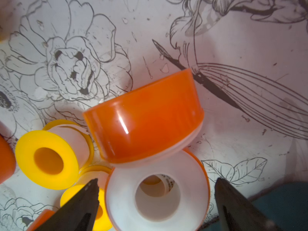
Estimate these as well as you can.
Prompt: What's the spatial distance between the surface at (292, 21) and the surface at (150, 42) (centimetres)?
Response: 11.3 centimetres

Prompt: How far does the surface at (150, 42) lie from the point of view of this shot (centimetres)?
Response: 10.9 centimetres

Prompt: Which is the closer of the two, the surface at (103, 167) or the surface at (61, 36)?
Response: The surface at (61, 36)

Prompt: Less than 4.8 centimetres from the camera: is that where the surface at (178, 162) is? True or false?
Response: False

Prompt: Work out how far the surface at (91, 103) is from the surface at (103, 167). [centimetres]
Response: 6.6 centimetres

